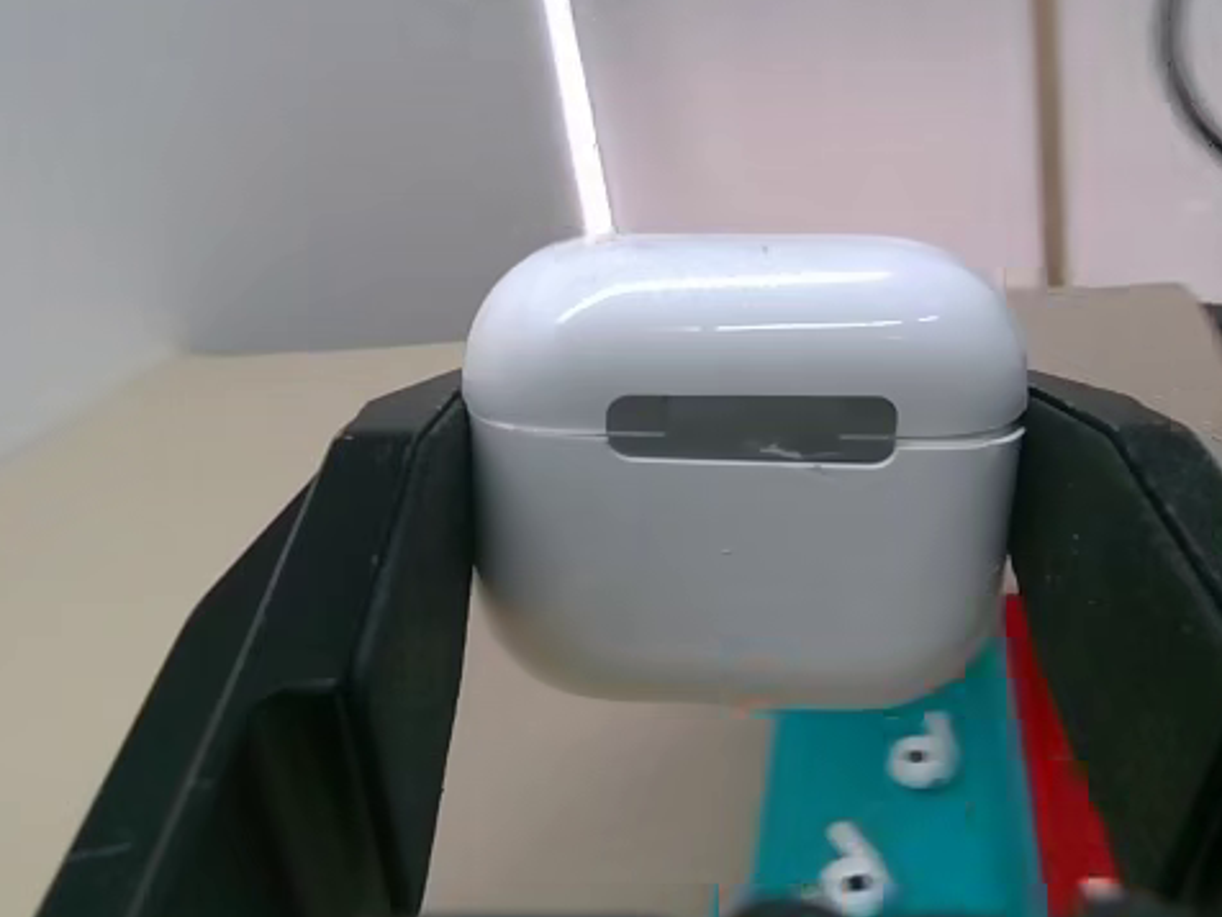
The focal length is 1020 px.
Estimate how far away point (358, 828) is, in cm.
6.5
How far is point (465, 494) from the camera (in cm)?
8.9
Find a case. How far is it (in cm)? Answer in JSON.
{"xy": [745, 453], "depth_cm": 8.7}
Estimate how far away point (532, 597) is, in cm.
9.2
